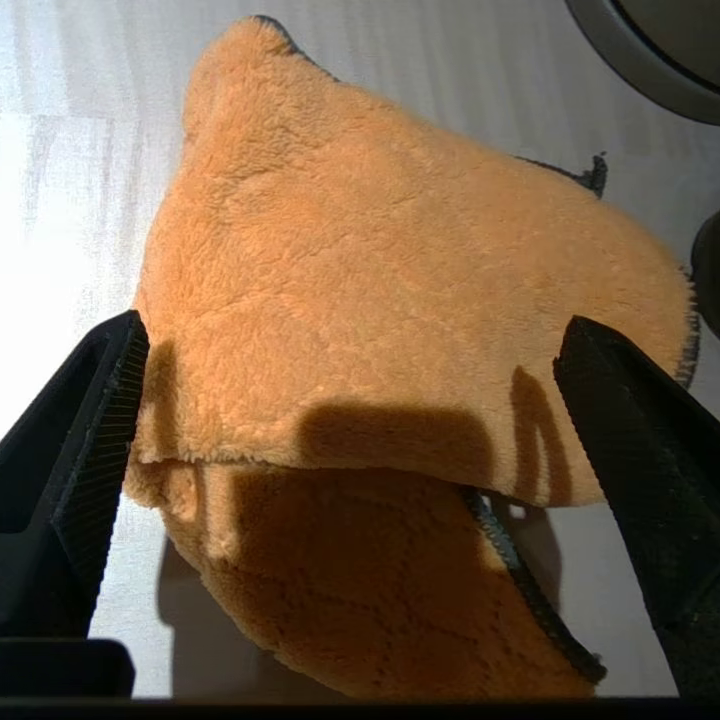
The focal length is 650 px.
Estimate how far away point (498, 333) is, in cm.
16.3
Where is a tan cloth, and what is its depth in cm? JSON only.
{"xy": [379, 261], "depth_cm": 15.8}
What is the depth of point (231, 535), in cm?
16.5
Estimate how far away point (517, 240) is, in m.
0.172
